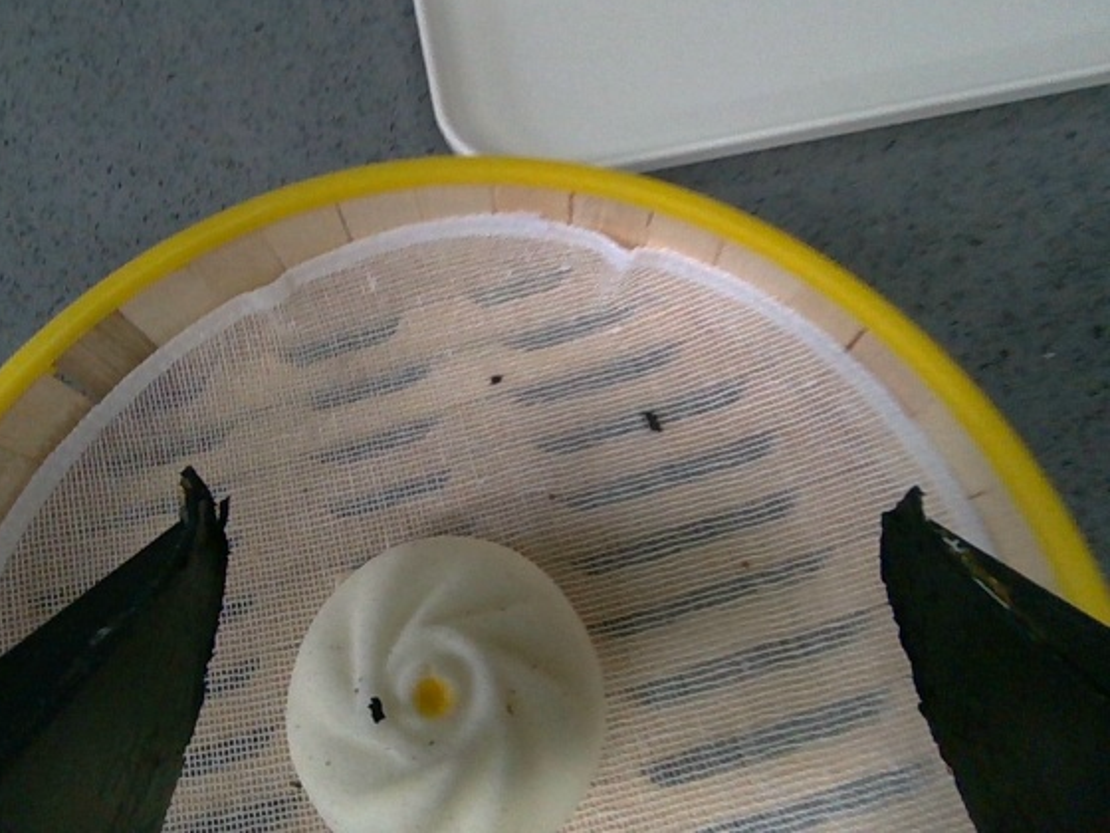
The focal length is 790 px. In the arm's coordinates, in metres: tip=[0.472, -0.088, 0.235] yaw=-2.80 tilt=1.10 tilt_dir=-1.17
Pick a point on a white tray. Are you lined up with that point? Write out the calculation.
White tray: pixel (645, 24)
Where the gripper would land if lowered vertically: (549, 626)
Gap right in the image: about 0.040 m
Gap up in the image: about 0.199 m
Image right, in the arm's axes = (cos(yaw), sin(yaw)) = (cos(-2.80), sin(-2.80)) = (-0.942, -0.335)
Image up, in the arm's axes = (-sin(yaw), cos(yaw)) = (0.335, -0.942)
Move = gap right * image right + gap up * image up = 0.040 * (-0.942, -0.335) + 0.199 * (0.335, -0.942) = (0.029, -0.201) m
Target = tip + move = (0.472, -0.088) + (0.029, -0.201) = (0.501, -0.289) m
Length of the move = sqrt(0.029^2 + (-0.201)^2) = 0.203 m
Lined up (within 0.02 m)? 0.203 >= 0.02, so no
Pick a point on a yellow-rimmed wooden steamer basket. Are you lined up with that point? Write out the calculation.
Yellow-rimmed wooden steamer basket: pixel (583, 367)
Where the gripper would land if lowered vertically: (549, 626)
Gap right in the image: about 0.011 m
Gap up in the image: about 0.063 m
Image right, in the arm's axes = (cos(yaw), sin(yaw)) = (cos(-2.80), sin(-2.80)) = (-0.942, -0.335)
Image up, in the arm's axes = (-sin(yaw), cos(yaw)) = (0.335, -0.942)
Move = gap right * image right + gap up * image up = 0.011 * (-0.942, -0.335) + 0.063 * (0.335, -0.942) = (0.011, -0.063) m
Target = tip + move = (0.472, -0.088) + (0.011, -0.063) = (0.483, -0.151) m
Length of the move = sqrt(0.011^2 + (-0.063)^2) = 0.064 m
Lined up (within 0.02 m)? 0.064 >= 0.02, so no
